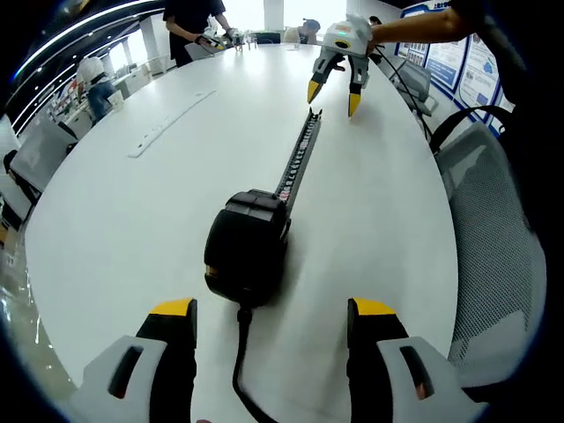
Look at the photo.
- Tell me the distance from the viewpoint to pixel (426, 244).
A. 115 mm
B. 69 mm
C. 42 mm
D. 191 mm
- D
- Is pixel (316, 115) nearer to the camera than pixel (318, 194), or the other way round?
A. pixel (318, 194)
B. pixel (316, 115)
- A
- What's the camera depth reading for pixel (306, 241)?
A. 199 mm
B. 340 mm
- A
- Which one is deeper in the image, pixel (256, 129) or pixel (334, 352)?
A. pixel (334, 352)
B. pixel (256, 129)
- B
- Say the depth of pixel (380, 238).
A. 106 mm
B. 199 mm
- B
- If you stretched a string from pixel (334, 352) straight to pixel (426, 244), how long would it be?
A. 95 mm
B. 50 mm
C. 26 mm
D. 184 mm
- D
